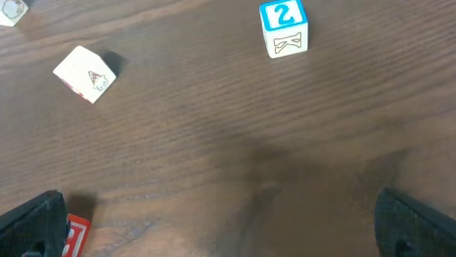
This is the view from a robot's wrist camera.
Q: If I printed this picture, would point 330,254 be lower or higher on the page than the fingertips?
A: lower
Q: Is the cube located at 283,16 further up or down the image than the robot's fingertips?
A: up
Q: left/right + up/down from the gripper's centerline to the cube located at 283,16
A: 2 inches to the right, 1 inch up
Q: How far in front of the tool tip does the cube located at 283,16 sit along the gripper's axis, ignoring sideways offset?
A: 6 inches
